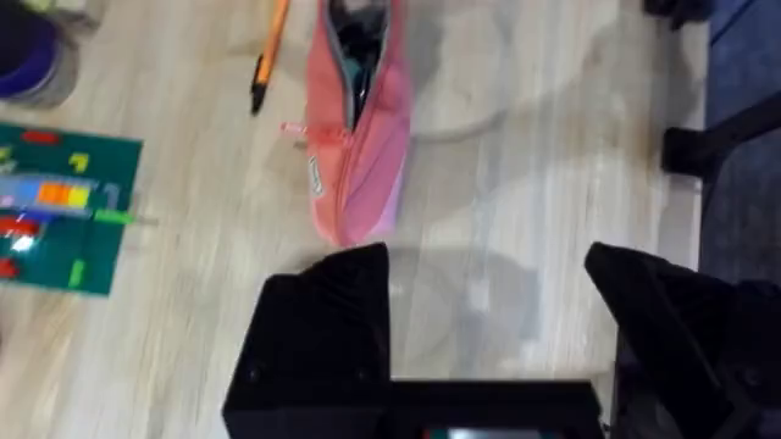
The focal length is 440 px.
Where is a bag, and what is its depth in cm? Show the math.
Pixel: (350, 174)
Edges: (306, 123), (409, 123)
Size in the image = 409 - 306 = 103 px
Actual size ≈ 8.8 cm
Distance = focal length × actual size / size in the image = 440 × 8.8 / 103 = 37.6 cm
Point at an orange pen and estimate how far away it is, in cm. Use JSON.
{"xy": [266, 59], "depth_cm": 45.3}
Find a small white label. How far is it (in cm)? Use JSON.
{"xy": [315, 184], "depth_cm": 38.0}
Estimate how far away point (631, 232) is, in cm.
43.4
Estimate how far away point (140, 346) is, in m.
0.42
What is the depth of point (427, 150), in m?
0.45
